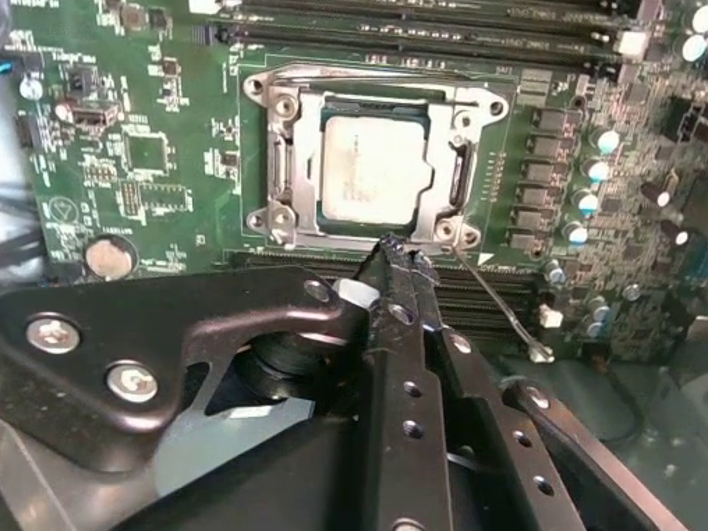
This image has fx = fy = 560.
distance the cover located at (282,155) and the cpu located at (368,165)
Tell me briefly.
About 35 millimetres.
Determine whether the cpu located at (368,165) is narrower than 74 millimetres. Return a boolean.
True
what is distance of the cpu located at (368,165) to the camera
Answer in a sentence.
Its depth is about 220 millimetres.
